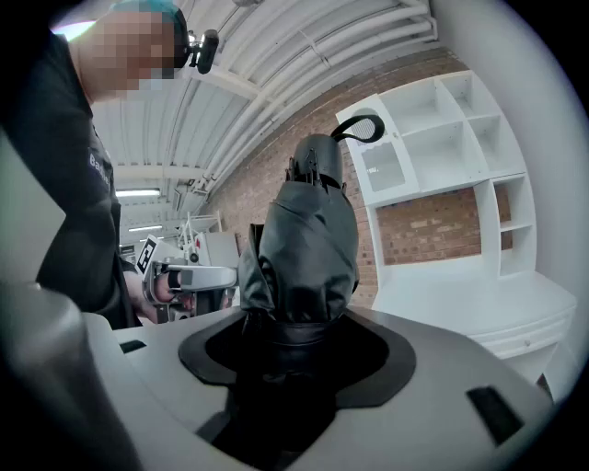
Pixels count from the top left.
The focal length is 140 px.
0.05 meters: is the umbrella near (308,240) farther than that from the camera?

yes

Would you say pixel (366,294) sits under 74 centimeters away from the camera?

no

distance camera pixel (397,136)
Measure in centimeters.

About 54.1 centimeters from the camera.

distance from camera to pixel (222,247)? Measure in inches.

Somewhere near 79.7 inches.

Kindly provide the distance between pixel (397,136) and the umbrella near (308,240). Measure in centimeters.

It comes to 87.4 centimeters.

